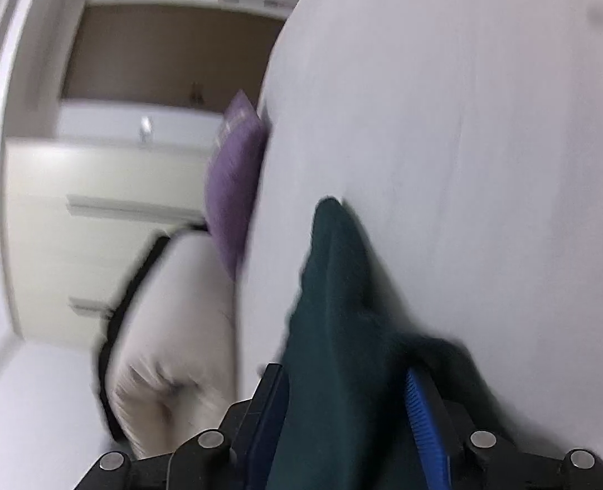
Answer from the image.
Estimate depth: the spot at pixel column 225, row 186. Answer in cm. 83.3 cm.
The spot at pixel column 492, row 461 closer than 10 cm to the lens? Yes.
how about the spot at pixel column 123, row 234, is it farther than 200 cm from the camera Yes.
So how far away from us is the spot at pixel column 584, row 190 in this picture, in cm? 8.2 cm.
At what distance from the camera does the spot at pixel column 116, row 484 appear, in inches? 2.3 in.
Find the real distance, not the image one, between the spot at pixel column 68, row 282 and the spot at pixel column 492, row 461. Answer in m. 3.075 m.
